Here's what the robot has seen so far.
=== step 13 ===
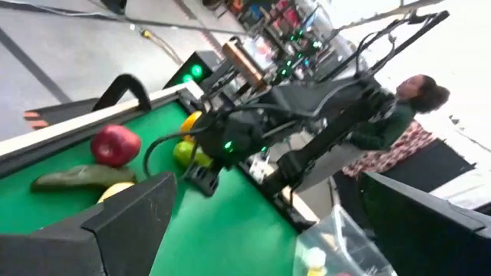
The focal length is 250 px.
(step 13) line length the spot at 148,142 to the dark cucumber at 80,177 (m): 0.182
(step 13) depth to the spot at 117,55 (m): 2.134
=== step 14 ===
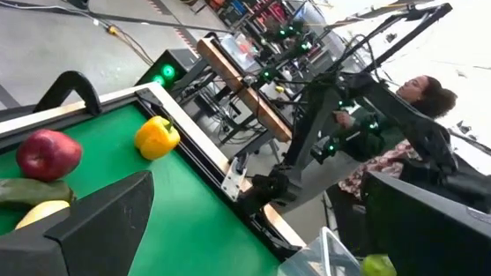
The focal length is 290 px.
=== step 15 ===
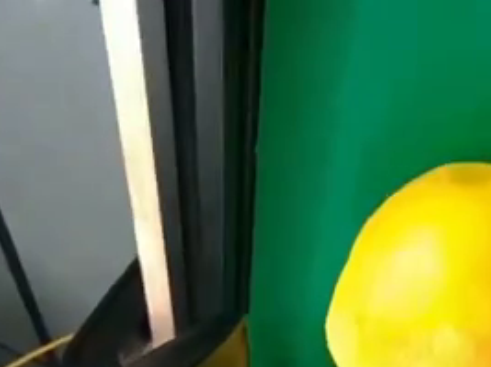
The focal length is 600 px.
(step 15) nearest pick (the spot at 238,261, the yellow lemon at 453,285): yellow lemon at 453,285
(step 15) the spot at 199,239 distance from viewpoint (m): 0.177
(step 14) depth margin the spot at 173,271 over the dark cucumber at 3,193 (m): 0.144
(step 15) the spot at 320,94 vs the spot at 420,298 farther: spot at 320,94
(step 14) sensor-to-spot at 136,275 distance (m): 0.391
